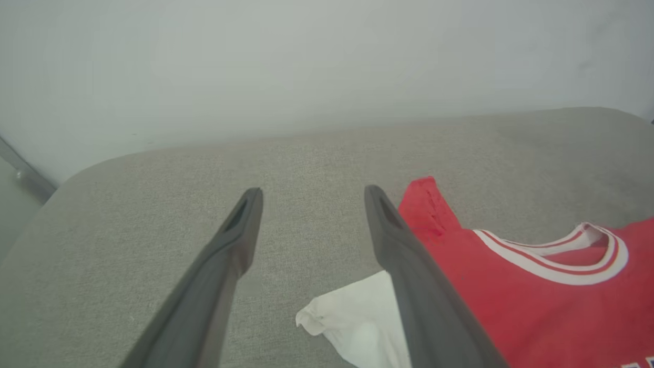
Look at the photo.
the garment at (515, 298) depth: 22.4 cm
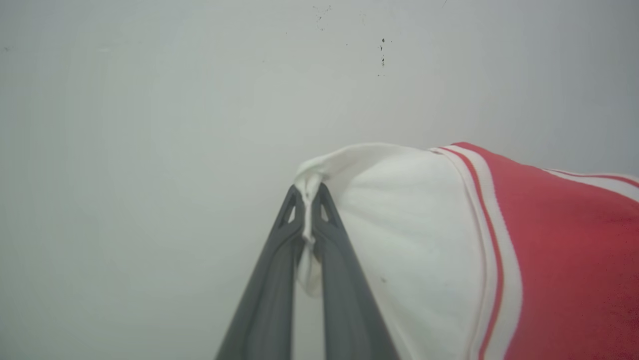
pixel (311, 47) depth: 43.7 cm
